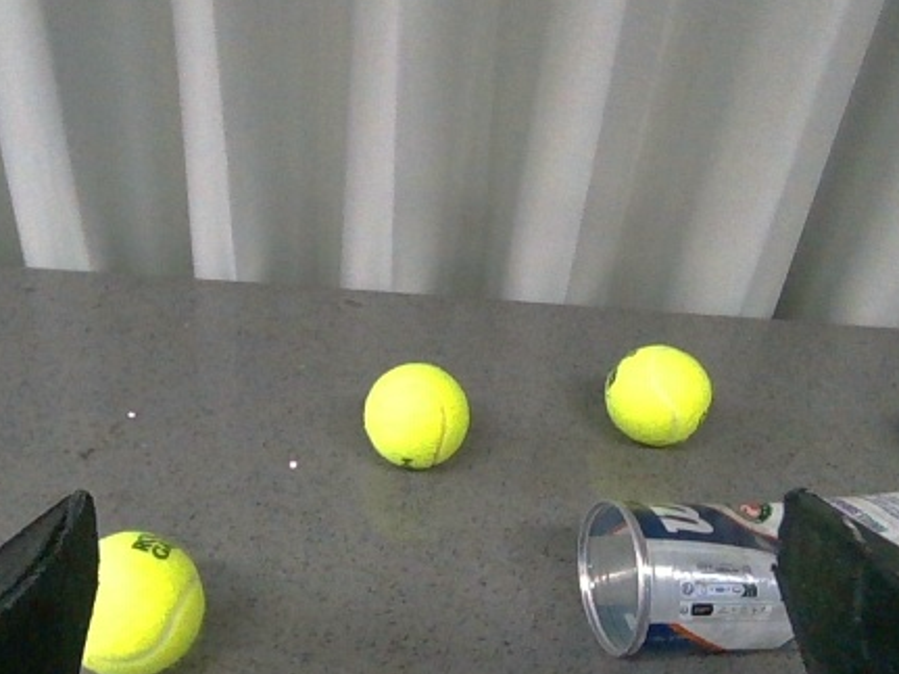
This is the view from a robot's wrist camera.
* **d(the ball located at column 418, row 412, the can located at column 676, row 574):** 0.176 metres
* **the ball located at column 418, row 412 width across:** 0.065 metres
